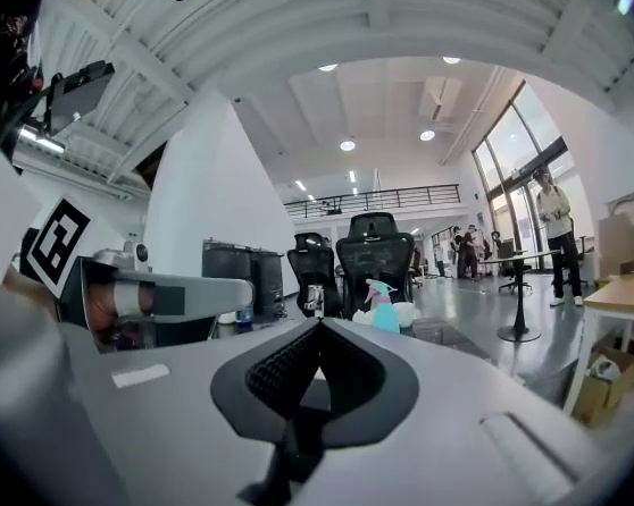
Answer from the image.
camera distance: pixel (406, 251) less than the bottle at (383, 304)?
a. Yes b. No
b.
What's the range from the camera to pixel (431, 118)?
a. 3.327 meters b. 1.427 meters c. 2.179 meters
a.
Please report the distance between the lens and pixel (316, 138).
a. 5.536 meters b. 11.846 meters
a.
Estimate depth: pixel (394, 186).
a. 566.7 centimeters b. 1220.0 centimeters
a.
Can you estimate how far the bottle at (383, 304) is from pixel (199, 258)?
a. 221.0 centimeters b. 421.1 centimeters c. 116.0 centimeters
c.
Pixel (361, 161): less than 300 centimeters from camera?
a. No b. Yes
a.
